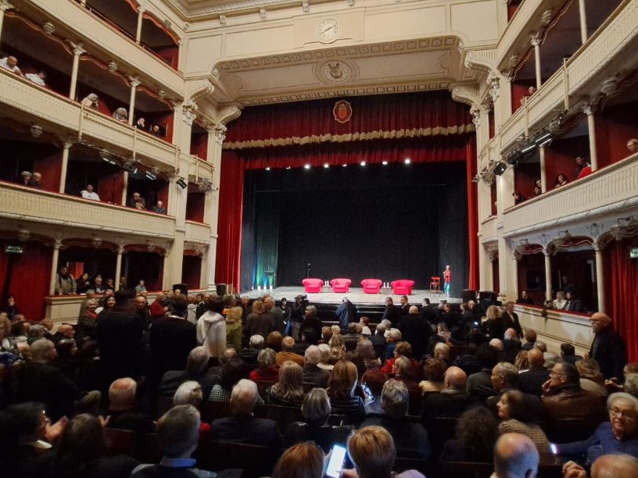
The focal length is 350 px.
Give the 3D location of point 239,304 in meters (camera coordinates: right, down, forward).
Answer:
(-1.42, 1.17, 6.42)

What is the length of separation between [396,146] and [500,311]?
7.74 m

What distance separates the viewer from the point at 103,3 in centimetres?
1061

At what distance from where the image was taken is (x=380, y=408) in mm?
2828

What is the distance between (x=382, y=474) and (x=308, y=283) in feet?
42.0

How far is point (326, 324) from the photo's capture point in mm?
8745

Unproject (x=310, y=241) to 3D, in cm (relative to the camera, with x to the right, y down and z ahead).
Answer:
(-39, 13, 1753)

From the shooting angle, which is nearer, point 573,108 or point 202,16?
point 573,108

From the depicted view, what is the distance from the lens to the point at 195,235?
12053 millimetres

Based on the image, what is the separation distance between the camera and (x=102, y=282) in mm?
10682

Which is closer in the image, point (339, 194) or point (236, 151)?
point (236, 151)

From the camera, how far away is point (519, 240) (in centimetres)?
817

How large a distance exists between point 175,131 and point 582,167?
1121 cm

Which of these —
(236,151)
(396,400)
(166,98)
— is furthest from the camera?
(236,151)

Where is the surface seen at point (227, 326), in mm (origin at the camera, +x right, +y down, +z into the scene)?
(-1183, 1135, 4652)

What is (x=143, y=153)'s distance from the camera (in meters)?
10.2

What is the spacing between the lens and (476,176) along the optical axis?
35.0 ft

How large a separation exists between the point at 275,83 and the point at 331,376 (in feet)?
38.0

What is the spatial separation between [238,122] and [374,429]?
44.5 feet

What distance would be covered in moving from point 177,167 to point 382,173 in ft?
23.7

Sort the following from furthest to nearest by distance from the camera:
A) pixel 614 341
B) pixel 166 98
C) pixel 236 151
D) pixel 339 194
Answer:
pixel 339 194 → pixel 236 151 → pixel 166 98 → pixel 614 341

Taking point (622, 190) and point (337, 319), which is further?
point (337, 319)

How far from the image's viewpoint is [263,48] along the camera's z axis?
10945 millimetres
